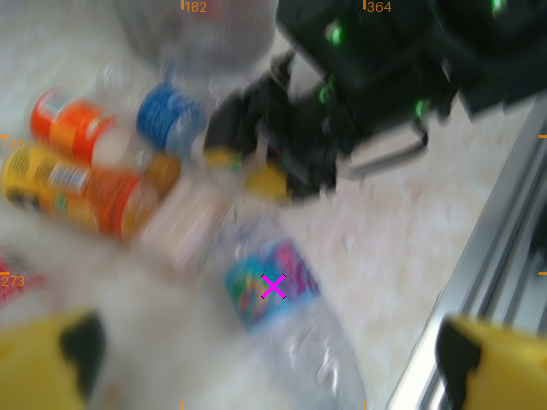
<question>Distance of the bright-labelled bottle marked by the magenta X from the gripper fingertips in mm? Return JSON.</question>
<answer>{"answer_mm": 156}</answer>
